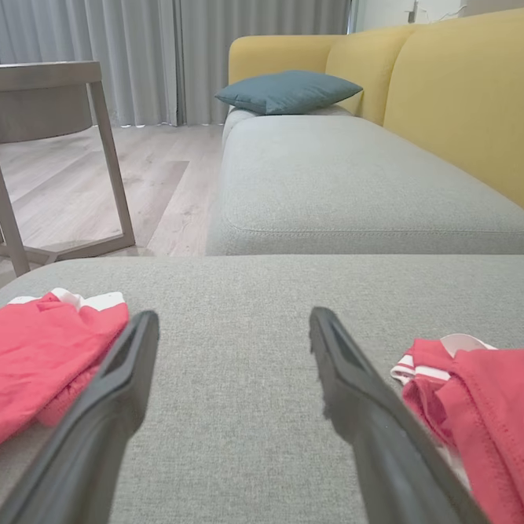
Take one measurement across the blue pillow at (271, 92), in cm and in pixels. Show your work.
Physical span ≈ 61.8 cm
Endpoints: (219, 92), (357, 92)
Span in pixels = 357 - 219 = 138 px
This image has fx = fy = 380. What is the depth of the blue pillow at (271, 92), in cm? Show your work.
Distance = focal length · physical span / span in pixels = 380 · 61.8 / 138 = 170.2 cm
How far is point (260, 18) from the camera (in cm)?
316.9
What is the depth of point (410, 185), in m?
0.691
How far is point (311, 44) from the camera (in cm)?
248.9
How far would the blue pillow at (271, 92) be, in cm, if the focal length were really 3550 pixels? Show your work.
Distance = focal length · physical span / span in pixels = 3550 · 61.8 / 138 = 1589.8 cm
